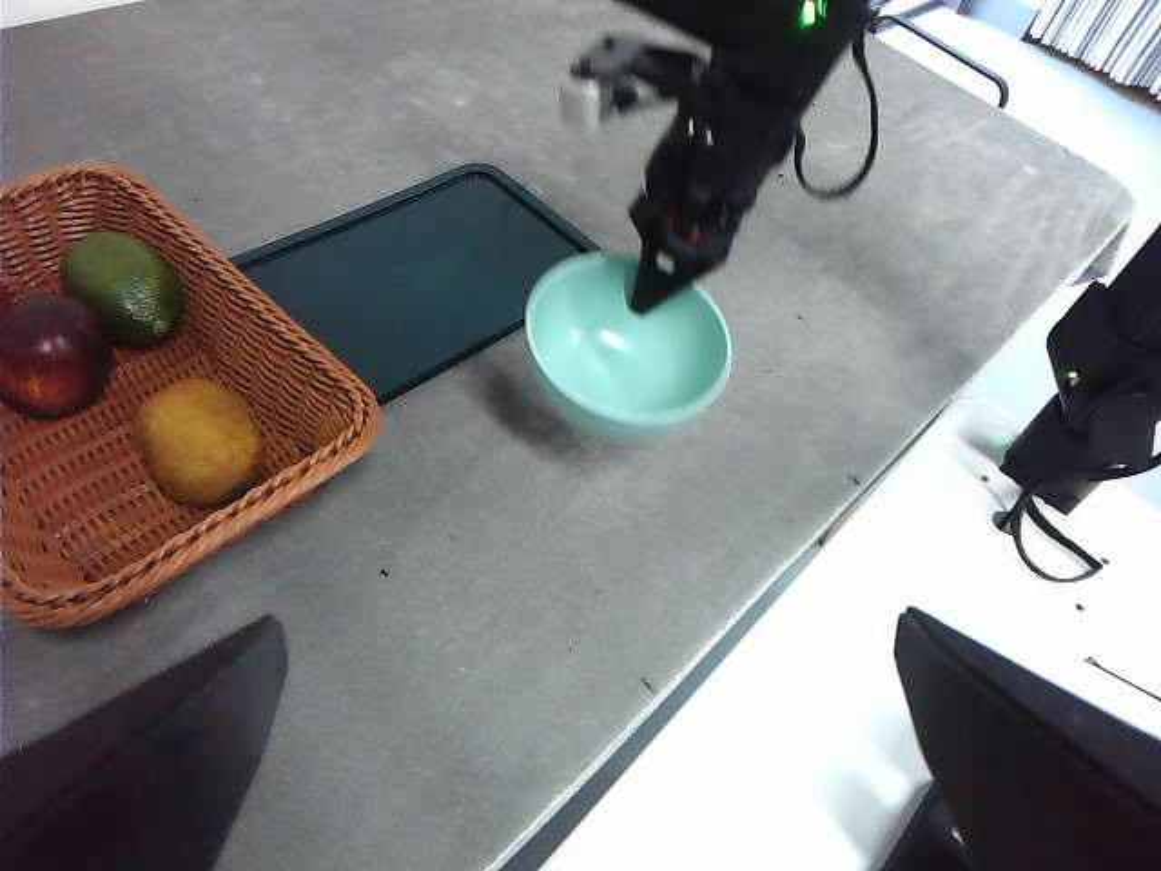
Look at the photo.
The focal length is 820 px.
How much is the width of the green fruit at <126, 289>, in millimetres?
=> 49 millimetres.
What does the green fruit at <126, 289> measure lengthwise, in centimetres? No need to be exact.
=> 7 centimetres.
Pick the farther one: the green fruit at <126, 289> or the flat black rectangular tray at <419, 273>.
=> The flat black rectangular tray.
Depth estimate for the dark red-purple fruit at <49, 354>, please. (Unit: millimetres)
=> 438 millimetres.
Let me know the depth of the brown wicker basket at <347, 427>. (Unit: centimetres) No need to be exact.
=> 45 centimetres.
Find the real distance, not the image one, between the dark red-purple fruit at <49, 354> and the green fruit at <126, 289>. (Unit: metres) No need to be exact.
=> 0.06 metres.
